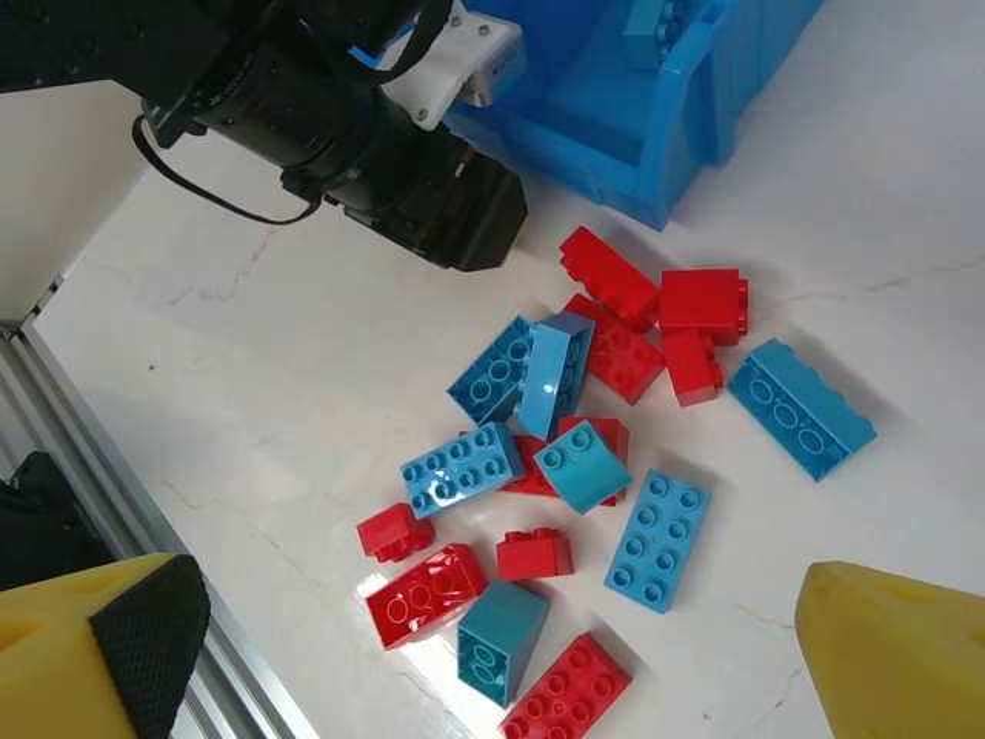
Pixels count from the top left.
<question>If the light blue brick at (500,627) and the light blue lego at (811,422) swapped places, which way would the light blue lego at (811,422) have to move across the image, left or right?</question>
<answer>Left.</answer>
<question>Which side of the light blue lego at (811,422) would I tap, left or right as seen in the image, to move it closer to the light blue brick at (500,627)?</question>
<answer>Right.</answer>
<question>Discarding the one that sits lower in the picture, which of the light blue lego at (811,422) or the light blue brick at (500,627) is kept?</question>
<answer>The light blue lego.</answer>
